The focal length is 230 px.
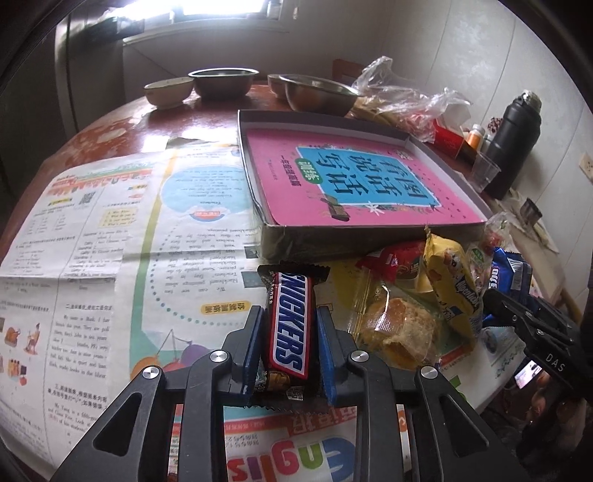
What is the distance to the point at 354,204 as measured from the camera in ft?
0.67

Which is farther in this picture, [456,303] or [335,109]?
[335,109]

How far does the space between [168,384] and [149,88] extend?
1.653 feet

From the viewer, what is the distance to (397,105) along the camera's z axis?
0.36m

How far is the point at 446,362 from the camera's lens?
0.13 meters

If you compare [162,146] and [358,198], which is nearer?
[358,198]

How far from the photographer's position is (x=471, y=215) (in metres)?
0.24

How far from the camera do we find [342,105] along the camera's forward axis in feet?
1.16

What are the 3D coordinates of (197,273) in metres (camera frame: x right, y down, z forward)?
(-0.063, 0.013, 0.144)

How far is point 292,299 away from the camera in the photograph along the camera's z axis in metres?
0.11

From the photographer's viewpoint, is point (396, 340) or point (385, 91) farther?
point (385, 91)

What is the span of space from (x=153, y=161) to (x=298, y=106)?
0.29 meters

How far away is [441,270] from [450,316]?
0.04m

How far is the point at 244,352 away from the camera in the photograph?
78mm

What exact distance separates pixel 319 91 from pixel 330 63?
115.3 centimetres

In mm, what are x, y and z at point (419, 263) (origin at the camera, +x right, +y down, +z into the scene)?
(96, 7, 152)

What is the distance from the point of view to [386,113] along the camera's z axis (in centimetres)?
39.7
